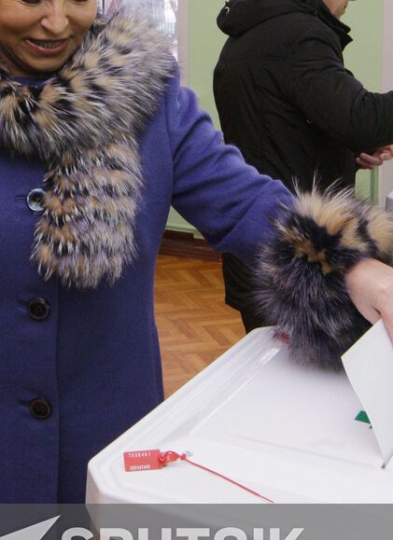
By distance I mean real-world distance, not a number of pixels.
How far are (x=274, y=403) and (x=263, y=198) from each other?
0.30 meters

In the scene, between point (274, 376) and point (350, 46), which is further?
point (350, 46)

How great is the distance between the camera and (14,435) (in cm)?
121

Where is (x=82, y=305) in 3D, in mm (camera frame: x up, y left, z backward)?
(-45, 144, -1188)

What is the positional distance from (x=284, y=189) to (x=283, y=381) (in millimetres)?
262

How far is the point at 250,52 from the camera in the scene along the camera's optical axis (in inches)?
83.7

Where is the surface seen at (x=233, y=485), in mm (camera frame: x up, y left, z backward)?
(-184, -32, -820)

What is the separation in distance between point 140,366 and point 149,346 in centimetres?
3

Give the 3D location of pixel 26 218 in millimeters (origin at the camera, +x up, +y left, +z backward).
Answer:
(62, 204, -1124)

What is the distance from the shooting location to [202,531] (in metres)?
0.77

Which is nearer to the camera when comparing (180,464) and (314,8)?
(180,464)

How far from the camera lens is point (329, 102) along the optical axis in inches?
79.5

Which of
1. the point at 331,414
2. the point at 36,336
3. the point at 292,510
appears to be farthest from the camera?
the point at 36,336

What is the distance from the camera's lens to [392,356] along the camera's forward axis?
37.2 inches

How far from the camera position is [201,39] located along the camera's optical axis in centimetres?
464

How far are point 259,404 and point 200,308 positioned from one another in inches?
127

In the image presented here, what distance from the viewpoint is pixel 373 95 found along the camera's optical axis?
2.00 m

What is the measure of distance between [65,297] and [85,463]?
0.75 ft

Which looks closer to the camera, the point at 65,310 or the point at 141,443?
the point at 141,443

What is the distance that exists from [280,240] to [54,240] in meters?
0.27

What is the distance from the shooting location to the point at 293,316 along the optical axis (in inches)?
42.6

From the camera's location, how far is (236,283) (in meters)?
2.20

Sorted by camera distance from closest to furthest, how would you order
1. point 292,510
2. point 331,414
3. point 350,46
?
1. point 292,510
2. point 331,414
3. point 350,46
